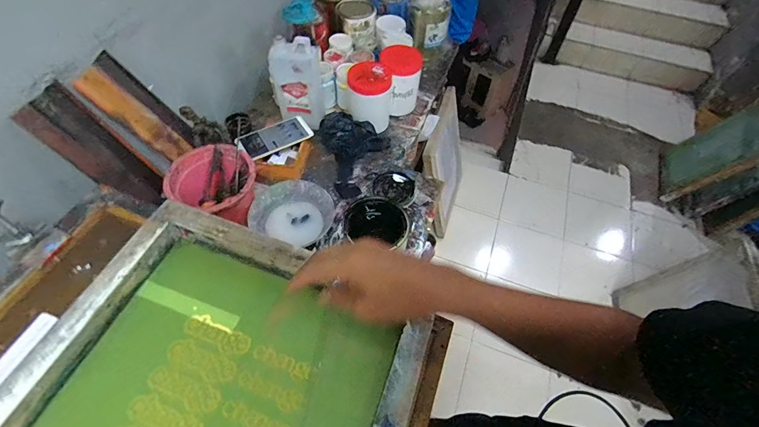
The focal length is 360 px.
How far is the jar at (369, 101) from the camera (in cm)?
86.0
